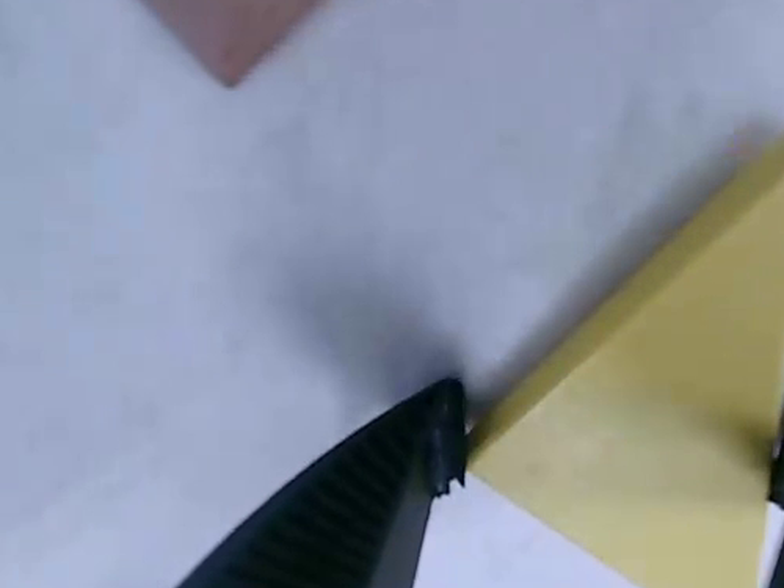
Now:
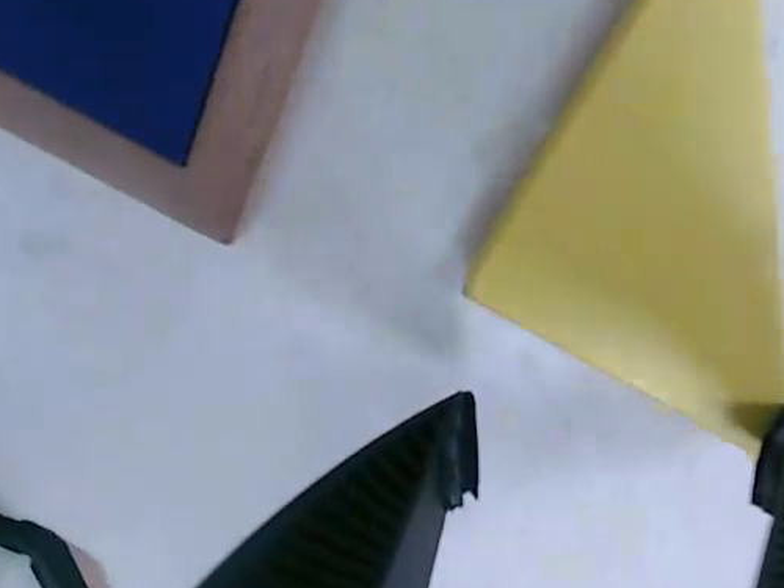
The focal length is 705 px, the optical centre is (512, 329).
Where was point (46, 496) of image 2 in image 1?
out of view
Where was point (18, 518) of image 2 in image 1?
out of view
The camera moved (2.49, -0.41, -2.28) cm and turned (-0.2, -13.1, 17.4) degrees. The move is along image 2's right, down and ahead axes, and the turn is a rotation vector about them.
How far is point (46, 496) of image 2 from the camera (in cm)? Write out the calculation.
In image 1: out of view, so can't triangulate
Estimated depth ≈ 16.3 cm
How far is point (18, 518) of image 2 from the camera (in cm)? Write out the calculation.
In image 1: out of view, so can't triangulate
Estimated depth ≈ 16.8 cm
